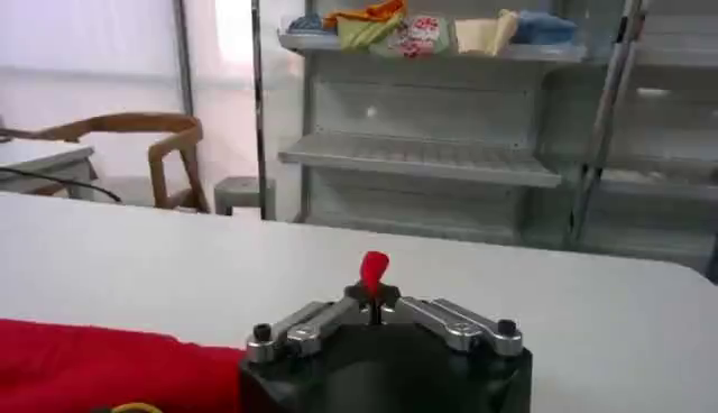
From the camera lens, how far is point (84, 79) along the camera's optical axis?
6.321 ft

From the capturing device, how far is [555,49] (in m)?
1.025

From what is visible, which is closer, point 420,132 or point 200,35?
point 420,132

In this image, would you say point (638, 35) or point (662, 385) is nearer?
point (662, 385)

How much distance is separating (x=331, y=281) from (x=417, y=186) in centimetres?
118.8

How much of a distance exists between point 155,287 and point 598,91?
1.147 metres

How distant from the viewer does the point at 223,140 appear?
1914 millimetres

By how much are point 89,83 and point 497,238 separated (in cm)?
218.0

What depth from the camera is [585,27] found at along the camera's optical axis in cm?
104.9

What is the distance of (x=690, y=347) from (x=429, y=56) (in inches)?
37.00

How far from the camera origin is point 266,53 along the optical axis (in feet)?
3.588

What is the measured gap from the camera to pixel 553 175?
1.135 m

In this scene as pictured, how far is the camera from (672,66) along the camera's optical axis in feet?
3.358

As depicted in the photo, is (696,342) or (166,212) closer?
(696,342)

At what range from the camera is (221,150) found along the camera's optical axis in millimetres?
1935

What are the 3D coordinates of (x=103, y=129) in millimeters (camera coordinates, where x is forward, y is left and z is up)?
(1646, 1162, 375)

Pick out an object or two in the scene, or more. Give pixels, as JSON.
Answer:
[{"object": "small red tuft", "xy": [374, 269]}]

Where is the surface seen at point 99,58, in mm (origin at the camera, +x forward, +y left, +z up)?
(1873, 1347, 787)
